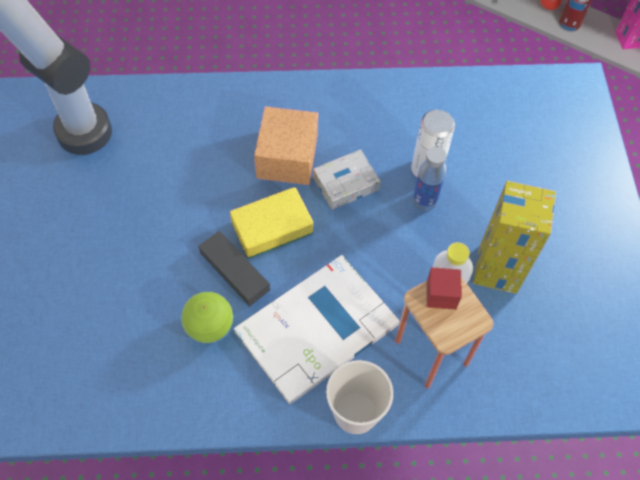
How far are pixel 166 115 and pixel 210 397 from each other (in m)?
0.524

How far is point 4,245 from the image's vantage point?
49.26 inches

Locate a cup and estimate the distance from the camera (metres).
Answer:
[359, 395], 1.137 metres

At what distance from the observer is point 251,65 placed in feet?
7.455

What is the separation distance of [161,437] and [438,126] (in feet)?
2.042

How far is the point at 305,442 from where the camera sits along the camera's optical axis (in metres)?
1.107

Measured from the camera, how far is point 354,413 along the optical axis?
1.124 metres

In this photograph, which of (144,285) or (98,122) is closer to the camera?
(144,285)

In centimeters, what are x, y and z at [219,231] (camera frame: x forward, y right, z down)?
(123.9, -16.0, -1.4)

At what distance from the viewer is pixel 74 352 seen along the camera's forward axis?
116.6cm

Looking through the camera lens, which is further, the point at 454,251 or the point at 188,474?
the point at 188,474

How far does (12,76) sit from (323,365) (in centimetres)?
155.3

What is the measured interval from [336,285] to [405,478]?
69.8 cm

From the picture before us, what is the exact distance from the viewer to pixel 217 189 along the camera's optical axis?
1308mm

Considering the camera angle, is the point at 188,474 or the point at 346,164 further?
the point at 188,474

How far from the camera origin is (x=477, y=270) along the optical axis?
120.5 cm

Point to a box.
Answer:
[286, 145]

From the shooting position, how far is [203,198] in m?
1.299

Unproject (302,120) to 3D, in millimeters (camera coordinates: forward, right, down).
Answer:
(1296, -29, -199)
